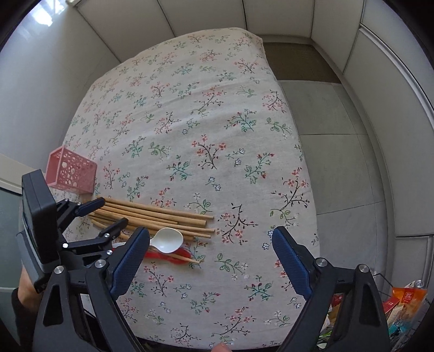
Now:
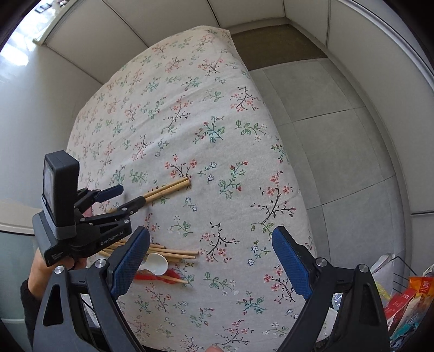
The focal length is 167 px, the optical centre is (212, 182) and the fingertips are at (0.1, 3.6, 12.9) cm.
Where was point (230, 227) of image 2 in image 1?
[250, 210]
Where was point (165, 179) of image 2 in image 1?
[190, 157]
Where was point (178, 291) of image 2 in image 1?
[183, 272]
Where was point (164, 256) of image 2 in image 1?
[178, 231]
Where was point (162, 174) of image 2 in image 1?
[187, 151]
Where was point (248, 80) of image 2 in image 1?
[279, 87]
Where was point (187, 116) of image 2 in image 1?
[219, 104]
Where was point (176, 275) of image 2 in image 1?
[186, 254]
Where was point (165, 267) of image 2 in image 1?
[178, 244]
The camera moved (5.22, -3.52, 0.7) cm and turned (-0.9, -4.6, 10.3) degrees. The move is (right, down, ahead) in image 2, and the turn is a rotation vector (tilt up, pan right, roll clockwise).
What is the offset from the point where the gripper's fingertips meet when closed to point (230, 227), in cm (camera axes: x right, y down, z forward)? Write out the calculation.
In image 1: (250, 210)
Lens distortion: small
Corrected for the turn = (250, 210) rotated by (0.9, 4.6, -10.3) degrees = (269, 199)
Shift in x = 269 - 230 = 39 px
Pixels from centre = 269 - 212 = 57 px
Depth = (focal length * move right - pixels from centre * move ahead) / shift = (167 * 5.22 - 57 * 0.7) / 39 = (871.74 - 39.9) / 39 = 831.84 / 39 = 21.3 cm
Right of the camera ~ 2.4 cm
Down from the camera ~ 5.9 cm
From the fingertips = (right, down, depth) - fingertips = (2.4, 5.9, 21.3) - (0.1, 3.6, 12.9) = (2.3, 2.3, 8.4) cm
Would the fingertips close on that exact spot? no
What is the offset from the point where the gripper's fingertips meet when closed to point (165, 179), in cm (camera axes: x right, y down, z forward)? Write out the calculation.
In image 1: (190, 157)
Lens distortion: small
Corrected for the turn = (190, 157) rotated by (0.9, 4.6, -10.3) degrees = (199, 158)
Shift in x = 199 - 165 = 34 px
Pixels from centre = 199 - 212 = -13 px
Depth = (focal length * move right - pixels from centre * move ahead) / shift = (167 * 5.22 - (-13) * 0.7) / 34 = (871.74 - (-9.1)) / 34 = 880.84 / 34 = 25.9 cm
Right of the camera = (x - centre x) * depth / focal length = (165 - 212) * 25.9 / 167 = -7.3 cm
Down from the camera = (y - centre y) * depth / focal length = (179 - 182) * 25.9 / 167 = -0.5 cm
From the fingertips = (right, down, depth) - fingertips = (-7.3, -0.5, 25.9) - (0.1, 3.6, 12.9) = (-7.4, -4.1, 13.0) cm
Would the fingertips close on that exact spot? no
